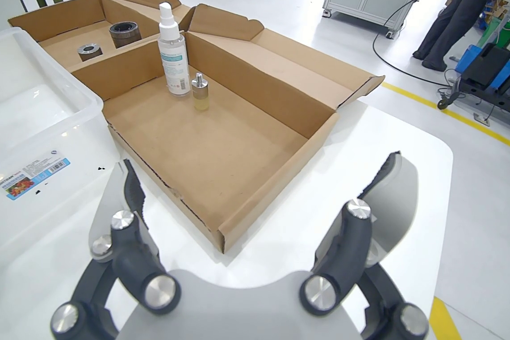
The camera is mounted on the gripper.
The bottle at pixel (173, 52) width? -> 3.9 centimeters
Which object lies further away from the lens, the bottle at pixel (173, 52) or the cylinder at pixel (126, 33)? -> the cylinder
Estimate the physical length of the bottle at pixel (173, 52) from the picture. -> 14.1 centimeters
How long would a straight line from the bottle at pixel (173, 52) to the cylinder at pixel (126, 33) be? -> 13.6 centimeters
